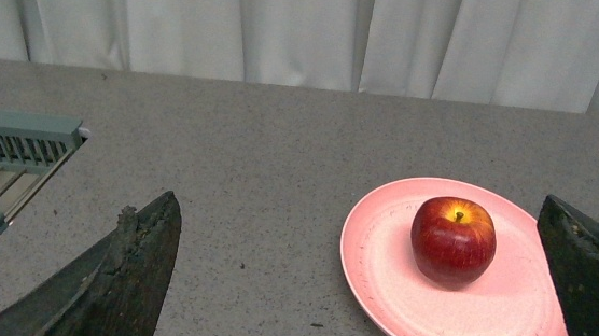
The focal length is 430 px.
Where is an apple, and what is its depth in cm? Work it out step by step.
Location: (454, 239)
Endpoints: (450, 197), (457, 284)
Apparent span = √((457 − 450)² + (284 − 197)²) = 87 px
Physical span ≈ 7.9 cm
Depth = focal length × physical span ÷ apparent span = 430 × 7.9 ÷ 87 = 39.0 cm
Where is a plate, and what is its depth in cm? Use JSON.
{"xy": [478, 329], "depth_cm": 37.7}
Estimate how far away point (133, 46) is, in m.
0.743
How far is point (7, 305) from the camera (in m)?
0.377
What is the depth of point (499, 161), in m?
0.603
